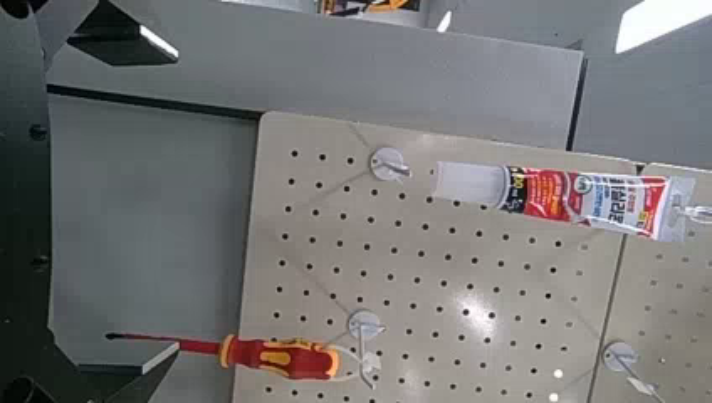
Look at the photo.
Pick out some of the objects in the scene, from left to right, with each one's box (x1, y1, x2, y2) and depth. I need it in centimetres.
1. beige pegboard: [235, 113, 635, 403]; 39.1 cm
2. white pegboard hook: [348, 309, 386, 390]; 39.0 cm
3. white pegboard hook: [371, 148, 411, 181]; 37.0 cm
4. beige pegboard: [593, 165, 712, 403]; 39.5 cm
5. white pegboard hook: [603, 341, 665, 403]; 39.8 cm

